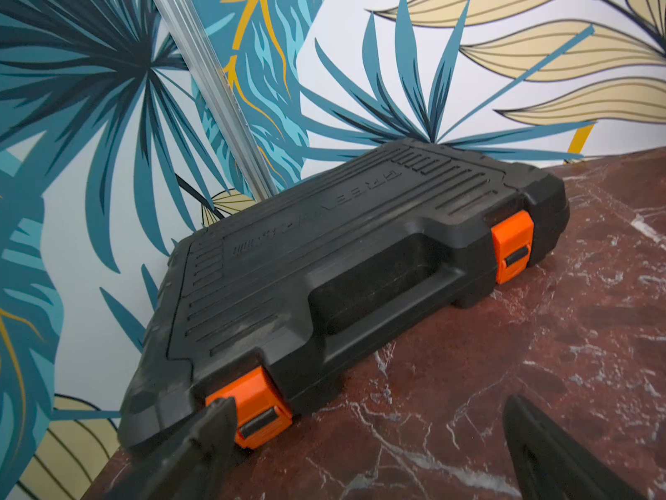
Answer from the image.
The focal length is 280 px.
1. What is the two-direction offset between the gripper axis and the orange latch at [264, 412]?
left 6.8 centimeters, down 8.4 centimeters
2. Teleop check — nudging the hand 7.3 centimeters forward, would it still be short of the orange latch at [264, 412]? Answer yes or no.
no
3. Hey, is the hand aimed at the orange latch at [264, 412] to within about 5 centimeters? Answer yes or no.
no
